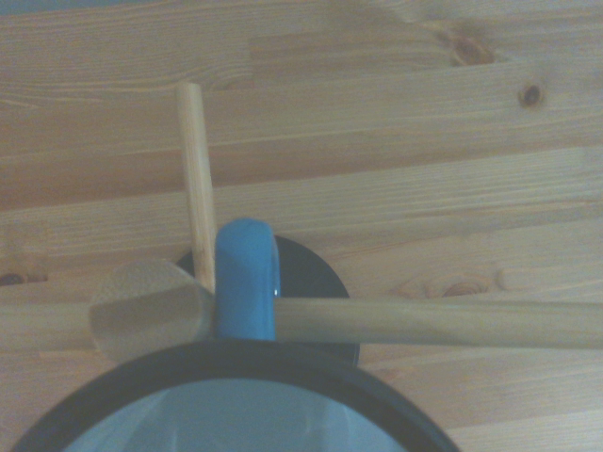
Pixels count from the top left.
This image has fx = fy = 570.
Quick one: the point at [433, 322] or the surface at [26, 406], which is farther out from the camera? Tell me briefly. Probably the surface at [26, 406].
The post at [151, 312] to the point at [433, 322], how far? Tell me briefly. Roughly 2.2 inches in a straight line.
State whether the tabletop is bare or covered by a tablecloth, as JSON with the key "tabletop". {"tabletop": "bare"}
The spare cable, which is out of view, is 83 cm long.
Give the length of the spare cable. 83 cm
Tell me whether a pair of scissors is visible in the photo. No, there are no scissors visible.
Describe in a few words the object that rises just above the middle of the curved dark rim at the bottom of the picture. a blue piece with a rounded end
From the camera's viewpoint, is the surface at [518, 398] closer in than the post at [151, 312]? no
